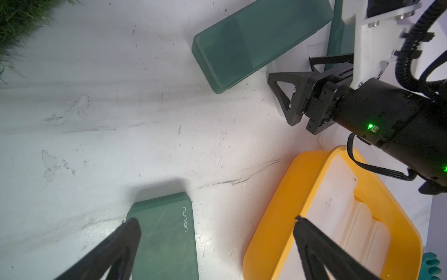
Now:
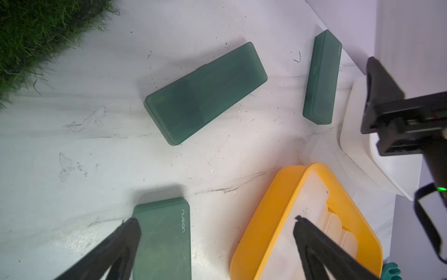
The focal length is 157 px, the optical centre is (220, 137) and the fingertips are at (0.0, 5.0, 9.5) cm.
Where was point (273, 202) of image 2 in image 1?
[289, 193]
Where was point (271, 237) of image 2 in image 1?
[289, 231]
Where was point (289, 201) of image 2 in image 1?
[309, 191]
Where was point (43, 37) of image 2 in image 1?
[0, 14]
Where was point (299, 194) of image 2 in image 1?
[321, 183]
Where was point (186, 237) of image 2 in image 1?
[190, 236]
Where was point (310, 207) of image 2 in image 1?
[334, 197]
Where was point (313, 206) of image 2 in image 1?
[338, 196]
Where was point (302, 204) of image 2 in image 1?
[325, 194]
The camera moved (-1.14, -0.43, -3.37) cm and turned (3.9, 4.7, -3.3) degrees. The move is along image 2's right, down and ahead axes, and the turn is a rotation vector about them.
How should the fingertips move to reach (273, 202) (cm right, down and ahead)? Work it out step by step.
Match in image 1: (289, 193)
Lens distortion: small
Without the rotation = (289, 193) rotated by (-3.9, -4.7, 3.3) degrees = (272, 207)
Parallax in y = 207 − 202 = 5 px, too small to triangulate
Depth by eye ≈ 25.6 cm
Right of the camera ≈ 8.6 cm
Down from the camera ≈ 9.9 cm
From the fingertips = (right, down, depth) − fingertips = (8.6, 9.9, 25.6) − (0.0, 5.0, 9.5) = (8.6, 4.9, 16.1) cm
Between the fingers? no
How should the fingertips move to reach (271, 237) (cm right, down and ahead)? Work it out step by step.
Match in image 1: (289, 231)
Lens distortion: small
Without the rotation = (289, 231) rotated by (-3.9, -4.7, 3.3) degrees = (271, 246)
Parallax in y = 246 − 237 = 9 px, too small to triangulate
Depth by eye ≈ 21.2 cm
Right of the camera ≈ 6.9 cm
Down from the camera ≈ 12.6 cm
From the fingertips = (right, down, depth) − fingertips = (6.9, 12.6, 21.2) − (0.0, 5.0, 9.5) = (6.9, 7.6, 11.7) cm
Between the fingers? no
